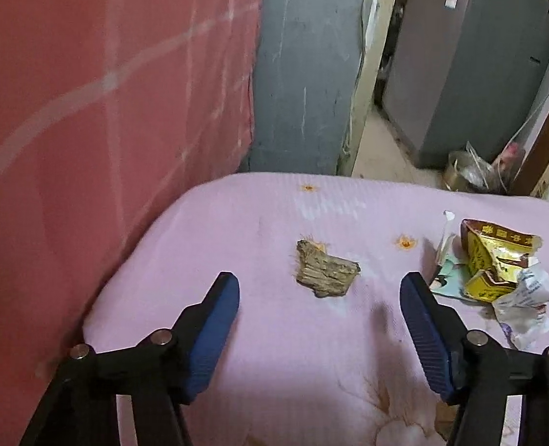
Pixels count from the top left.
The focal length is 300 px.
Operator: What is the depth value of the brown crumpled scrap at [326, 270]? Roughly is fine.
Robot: about 6 in
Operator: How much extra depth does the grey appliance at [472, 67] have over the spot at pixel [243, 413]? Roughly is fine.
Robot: about 26 in
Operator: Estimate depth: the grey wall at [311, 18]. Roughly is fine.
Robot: about 18 in
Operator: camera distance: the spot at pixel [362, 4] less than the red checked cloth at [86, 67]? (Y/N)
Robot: N
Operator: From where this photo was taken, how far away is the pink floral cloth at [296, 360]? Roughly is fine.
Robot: about 5 in
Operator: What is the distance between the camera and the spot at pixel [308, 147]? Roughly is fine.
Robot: about 26 in
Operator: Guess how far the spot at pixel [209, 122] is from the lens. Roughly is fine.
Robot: about 12 in
